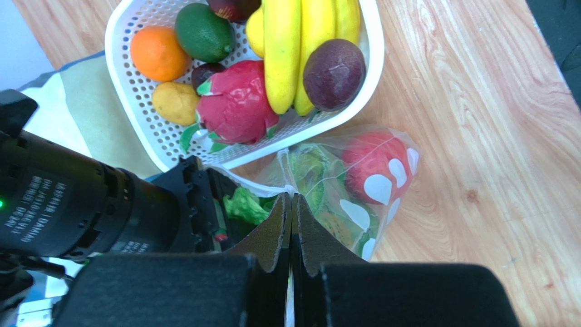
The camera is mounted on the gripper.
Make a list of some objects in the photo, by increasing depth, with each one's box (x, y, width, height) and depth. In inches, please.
1. yellow banana: [262, 0, 39, 114], 10.2 in
2. yellow banana: [294, 0, 42, 116], 10.7 in
3. yellow banana: [335, 0, 26, 46], 11.2 in
4. yellow banana: [246, 6, 18, 52], 12.0 in
5. red fruit: [197, 60, 82, 84], 13.0 in
6. green avocado: [175, 3, 61, 60], 13.9 in
7. orange fruit: [130, 26, 61, 56], 15.2 in
8. yellow potato: [152, 82, 48, 44], 15.8 in
9. white plastic basket: [105, 0, 279, 172], 17.2 in

